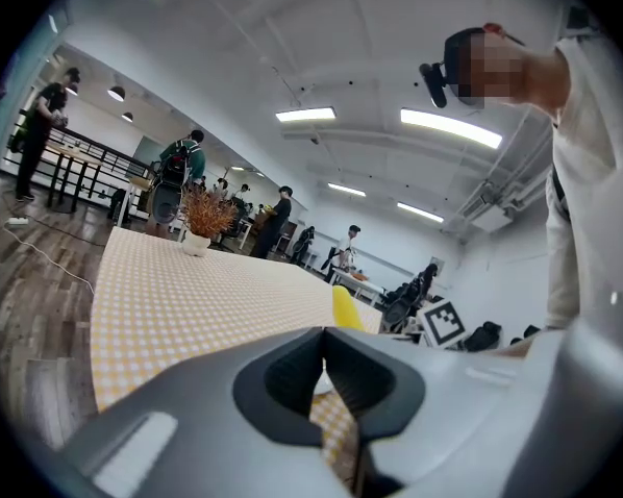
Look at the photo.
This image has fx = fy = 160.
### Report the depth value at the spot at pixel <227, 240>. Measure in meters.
I'd say 3.96 m.

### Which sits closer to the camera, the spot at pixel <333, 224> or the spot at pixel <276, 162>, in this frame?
The spot at pixel <276, 162> is closer.

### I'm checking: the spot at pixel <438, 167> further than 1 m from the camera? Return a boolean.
True

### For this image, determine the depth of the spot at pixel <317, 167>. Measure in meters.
About 4.70 m.

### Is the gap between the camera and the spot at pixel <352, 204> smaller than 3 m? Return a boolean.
False

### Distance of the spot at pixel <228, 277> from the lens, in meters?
Its depth is about 0.52 m.

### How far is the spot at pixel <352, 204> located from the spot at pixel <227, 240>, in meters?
Looks like 3.98 m.

